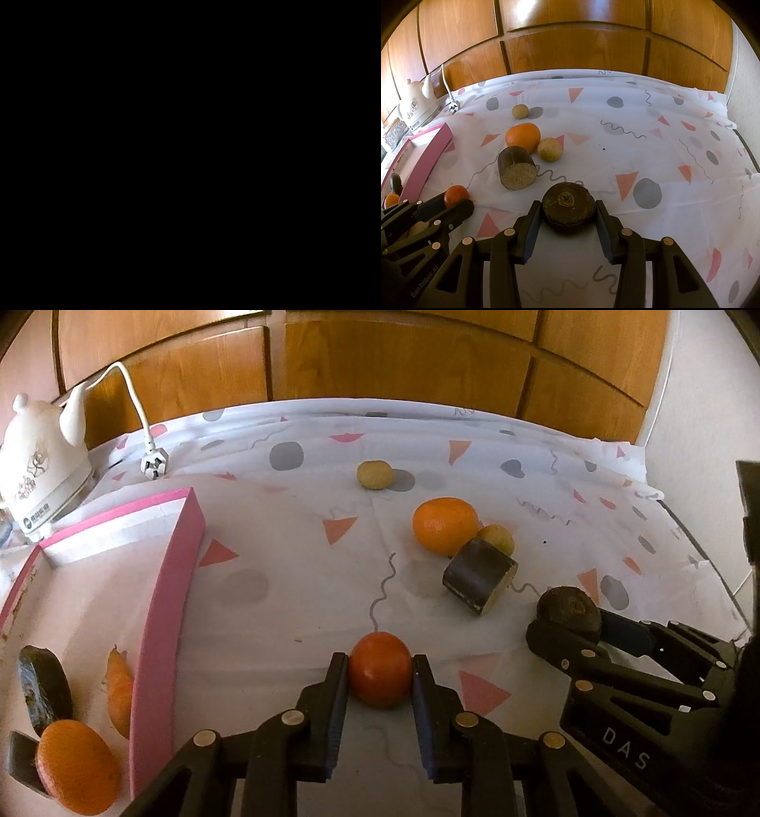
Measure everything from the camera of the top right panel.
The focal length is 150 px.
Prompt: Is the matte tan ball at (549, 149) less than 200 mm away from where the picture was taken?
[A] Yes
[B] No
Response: A

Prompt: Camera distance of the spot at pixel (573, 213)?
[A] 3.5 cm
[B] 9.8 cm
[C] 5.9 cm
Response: B

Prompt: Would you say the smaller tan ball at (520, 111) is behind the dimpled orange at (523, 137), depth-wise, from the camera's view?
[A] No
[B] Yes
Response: B

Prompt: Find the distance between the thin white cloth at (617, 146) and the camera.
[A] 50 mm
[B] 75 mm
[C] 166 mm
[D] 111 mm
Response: C

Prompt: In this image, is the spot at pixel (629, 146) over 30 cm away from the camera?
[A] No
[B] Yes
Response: A

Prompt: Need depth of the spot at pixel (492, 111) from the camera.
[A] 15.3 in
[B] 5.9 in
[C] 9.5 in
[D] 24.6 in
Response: C

